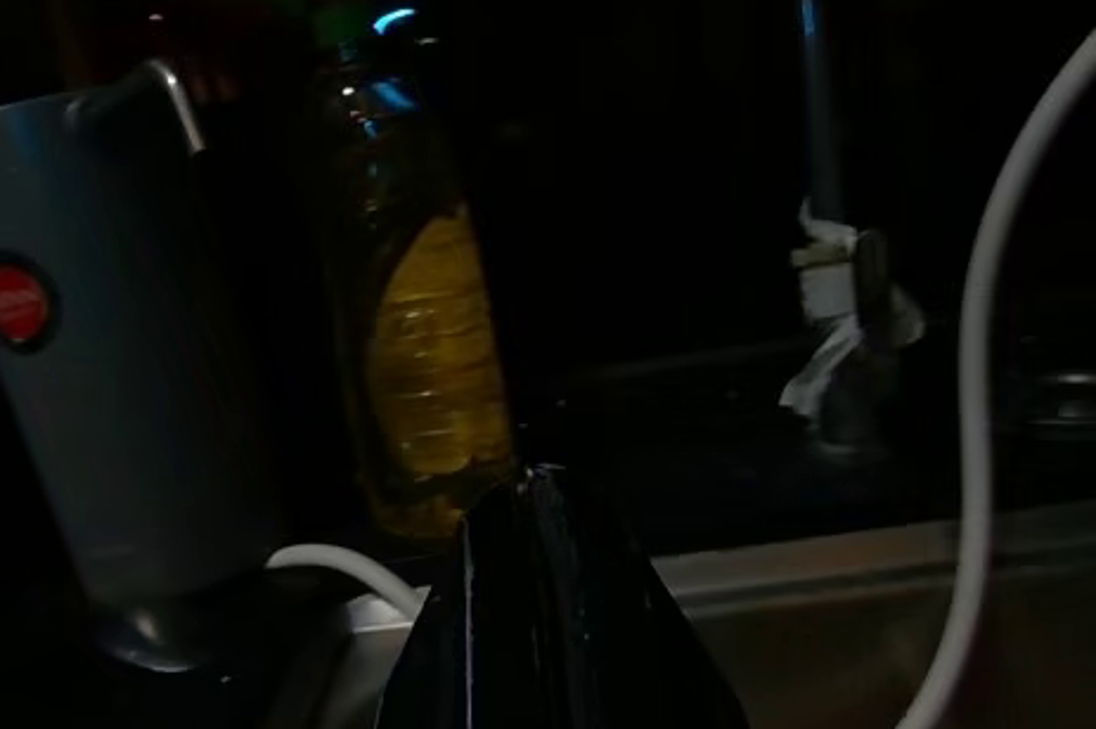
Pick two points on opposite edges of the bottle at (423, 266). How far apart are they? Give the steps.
True size ≈ 7.6 cm
Edge pixels: (330, 283), (479, 256)
Size in the image = sqrt((479 - 330)^2 + (283 - 256)^2) = 151 px
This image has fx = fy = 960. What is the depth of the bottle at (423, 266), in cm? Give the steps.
Distance from the camera = focal length * true size / size in the image = 960 * 7.6 / 151 = 48.3 cm
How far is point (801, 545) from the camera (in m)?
0.430
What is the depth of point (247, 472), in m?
0.468
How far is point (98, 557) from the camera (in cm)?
45.7
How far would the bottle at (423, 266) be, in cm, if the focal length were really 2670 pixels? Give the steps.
Distance from the camera = focal length * true size / size in the image = 2670 * 7.6 / 151 = 134.4 cm
